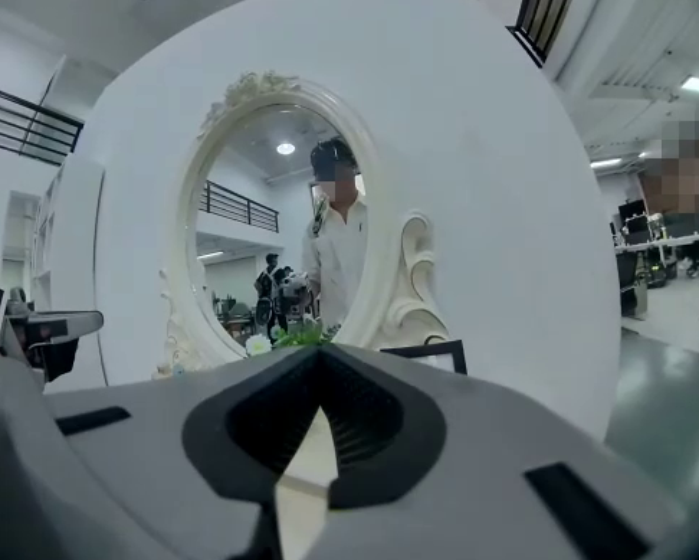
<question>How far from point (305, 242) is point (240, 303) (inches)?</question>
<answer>8.1 inches</answer>
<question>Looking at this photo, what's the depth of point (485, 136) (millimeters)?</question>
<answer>310 millimeters</answer>
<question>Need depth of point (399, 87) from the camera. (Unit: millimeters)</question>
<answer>328 millimeters</answer>
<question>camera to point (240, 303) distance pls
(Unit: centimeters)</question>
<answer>45.6 centimeters</answer>
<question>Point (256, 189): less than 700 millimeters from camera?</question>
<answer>yes</answer>
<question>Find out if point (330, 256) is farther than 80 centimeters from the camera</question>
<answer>no</answer>
